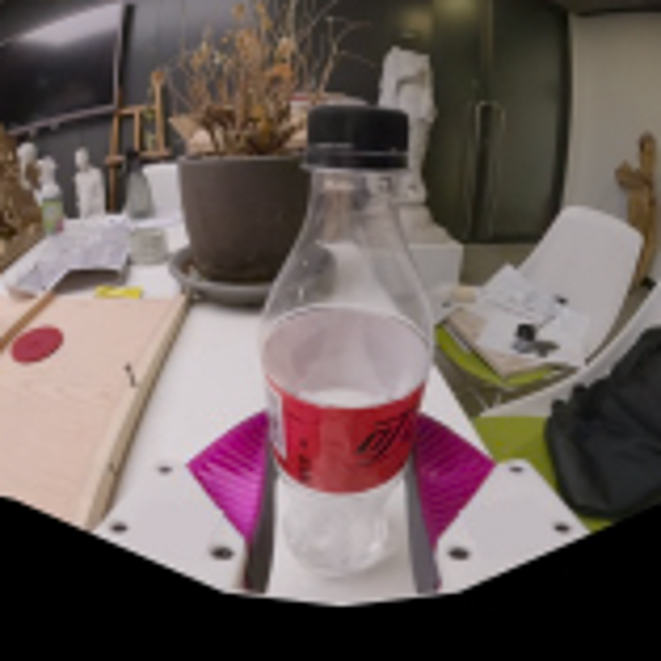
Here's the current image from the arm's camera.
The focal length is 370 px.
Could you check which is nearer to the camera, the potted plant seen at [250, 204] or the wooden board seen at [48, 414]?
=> wooden board
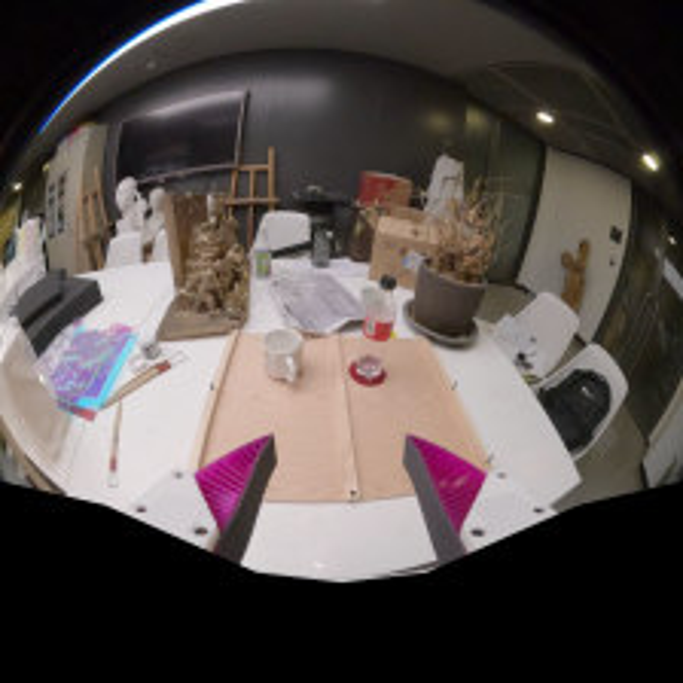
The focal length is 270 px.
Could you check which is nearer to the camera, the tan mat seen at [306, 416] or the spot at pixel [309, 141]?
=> tan mat seen at [306, 416]
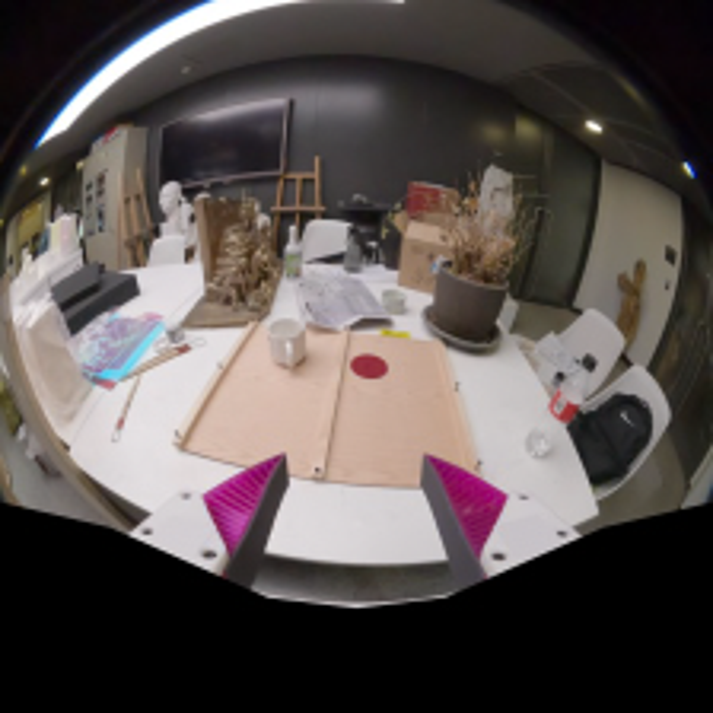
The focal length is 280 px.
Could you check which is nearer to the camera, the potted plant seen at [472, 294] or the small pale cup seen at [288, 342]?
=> small pale cup
